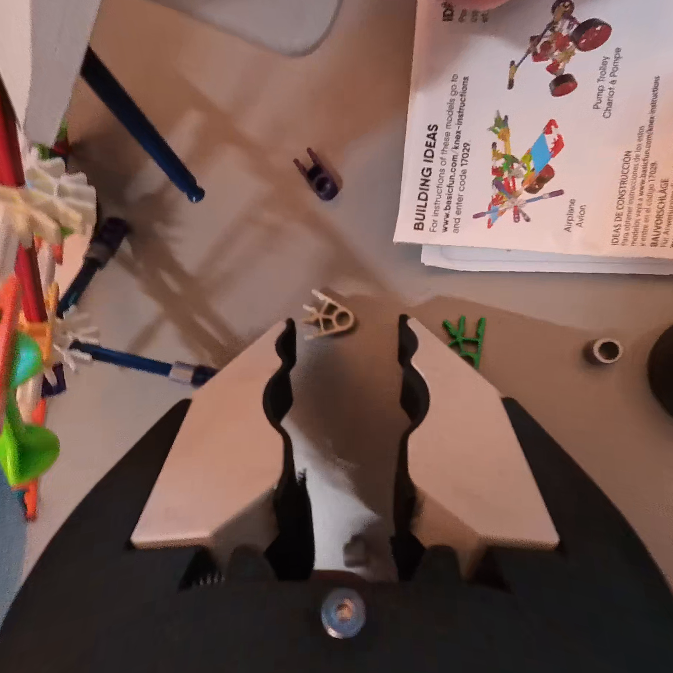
Prompt: Estimate the distance from the camera to the point at [638, 69].
Response: About 0.13 m from the camera.

Prompt: How far does the point at [221, 2] sit from the point at [638, 69]?
Response: Around 0.14 m.

Prompt: depth of the point at [530, 374]
Response: Roughly 0.14 m from the viewpoint.

Prompt: What's the range from the camera to the point at [221, 2]?
Response: That's 0.08 m.

Prompt: Can you tell me which is farther away, the point at [56, 443] or the point at [555, 21]?
Response: The point at [555, 21] is the farther one.

